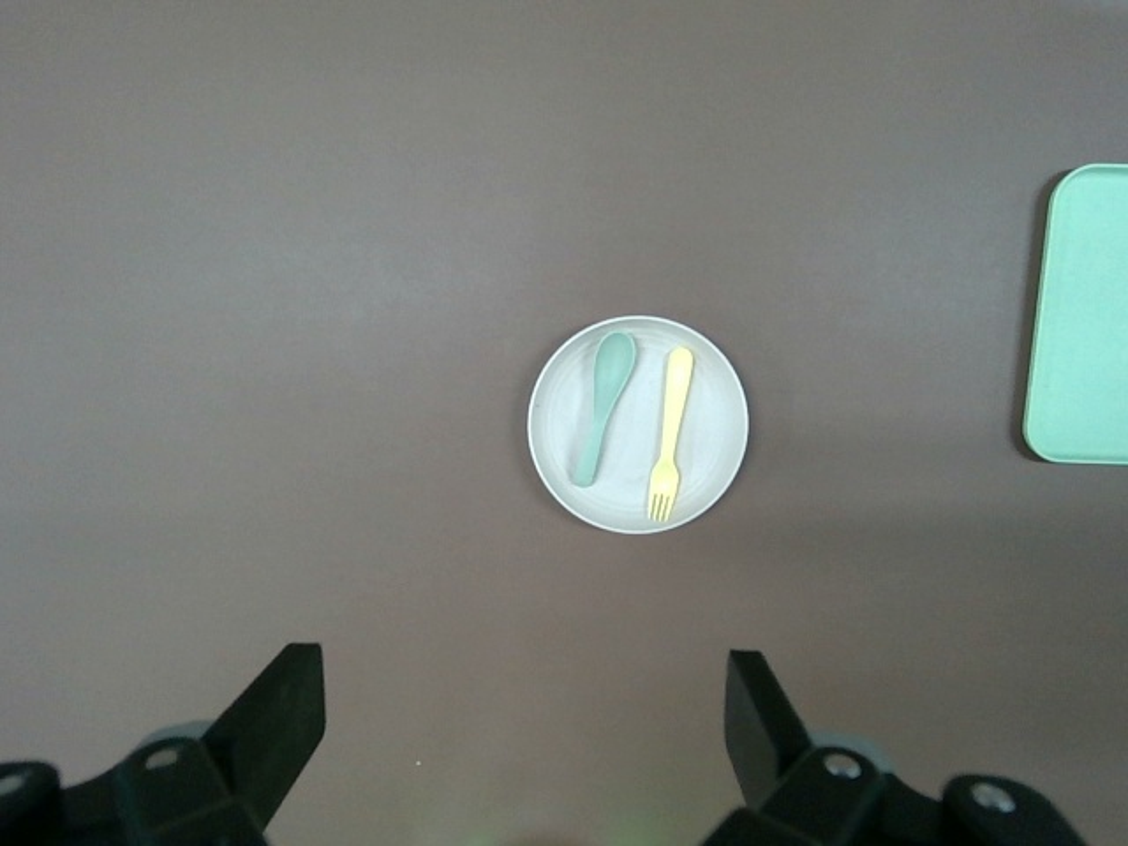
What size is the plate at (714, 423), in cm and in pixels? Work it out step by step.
Actual span ≈ 20.2 cm
Edges: (527, 424), (748, 424)
Span in pixels = 748 - 527 = 221 px
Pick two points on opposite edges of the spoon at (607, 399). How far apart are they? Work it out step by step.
Actual span ≈ 13.8 cm
Edges: (592, 481), (620, 333)
Span in pixels = sqrt((620 - 592)^2 + (481 - 333)^2) = 151 px
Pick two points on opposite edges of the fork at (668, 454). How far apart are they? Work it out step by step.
Actual span ≈ 16.2 cm
Edges: (659, 521), (683, 348)
Span in pixels = sqrt((683 - 659)^2 + (521 - 348)^2) = 175 px
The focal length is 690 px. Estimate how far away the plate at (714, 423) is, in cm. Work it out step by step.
Depth = focal length * actual span / span in pixels = 690 * 20.2 / 221 = 63.1 cm
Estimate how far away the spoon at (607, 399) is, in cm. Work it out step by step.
Depth = focal length * actual span / span in pixels = 690 * 13.8 / 151 = 63.1 cm
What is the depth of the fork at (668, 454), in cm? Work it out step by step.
Depth = focal length * actual span / span in pixels = 690 * 16.2 / 175 = 63.9 cm
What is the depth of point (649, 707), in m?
0.67
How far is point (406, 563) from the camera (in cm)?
66.0
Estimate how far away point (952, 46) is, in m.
0.59
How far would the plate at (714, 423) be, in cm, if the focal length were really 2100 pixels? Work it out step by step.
Depth = focal length * actual span / span in pixels = 2100 * 20.2 / 221 = 191.9 cm
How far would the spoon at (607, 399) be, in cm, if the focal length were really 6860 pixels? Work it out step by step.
Depth = focal length * actual span / span in pixels = 6860 * 13.8 / 151 = 626.9 cm
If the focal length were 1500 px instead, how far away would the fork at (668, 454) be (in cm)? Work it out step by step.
Depth = focal length * actual span / span in pixels = 1500 * 16.2 / 175 = 138.9 cm
